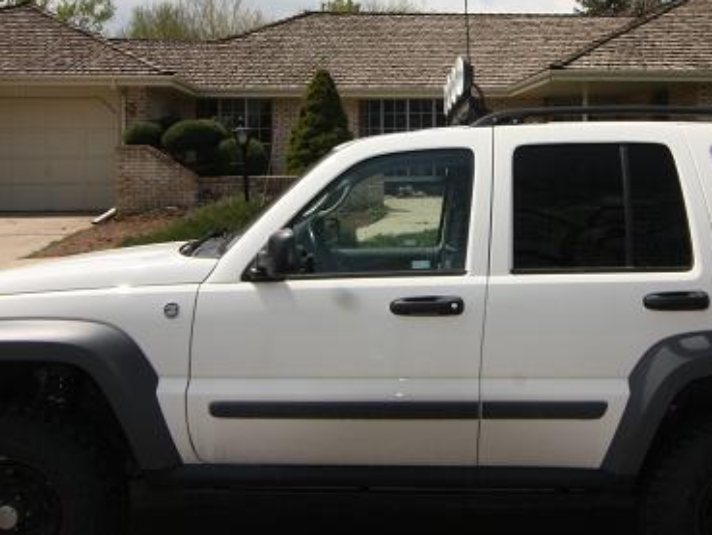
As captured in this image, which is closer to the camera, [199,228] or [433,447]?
[433,447]

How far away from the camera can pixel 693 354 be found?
153 inches

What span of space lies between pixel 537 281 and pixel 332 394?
2.92 feet

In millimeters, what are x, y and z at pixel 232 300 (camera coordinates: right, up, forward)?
(-468, -119, 4045)

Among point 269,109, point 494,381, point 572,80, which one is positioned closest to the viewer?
point 494,381

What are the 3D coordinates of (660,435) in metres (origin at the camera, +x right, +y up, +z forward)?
(1.20, -0.66, 4.11)

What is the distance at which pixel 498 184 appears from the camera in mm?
4096

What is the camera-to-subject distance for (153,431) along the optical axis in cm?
406

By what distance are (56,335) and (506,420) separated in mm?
1727

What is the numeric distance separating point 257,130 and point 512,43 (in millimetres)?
7037

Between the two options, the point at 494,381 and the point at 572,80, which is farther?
the point at 572,80

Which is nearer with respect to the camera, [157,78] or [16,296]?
[16,296]

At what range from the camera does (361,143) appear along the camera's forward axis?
4.27 metres

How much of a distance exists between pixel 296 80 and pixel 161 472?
65.8ft

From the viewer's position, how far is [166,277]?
4.14 metres

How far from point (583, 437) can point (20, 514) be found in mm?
2193

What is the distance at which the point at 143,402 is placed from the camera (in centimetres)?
405

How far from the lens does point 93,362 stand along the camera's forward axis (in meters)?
4.03

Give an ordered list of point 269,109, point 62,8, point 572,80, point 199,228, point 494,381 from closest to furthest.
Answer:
point 494,381
point 199,228
point 572,80
point 269,109
point 62,8

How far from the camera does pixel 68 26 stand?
22968 mm

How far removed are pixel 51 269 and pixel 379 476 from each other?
1565mm

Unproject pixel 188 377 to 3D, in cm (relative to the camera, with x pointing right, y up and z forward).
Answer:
(-64, -41, 408)

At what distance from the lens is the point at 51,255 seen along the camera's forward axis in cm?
1369
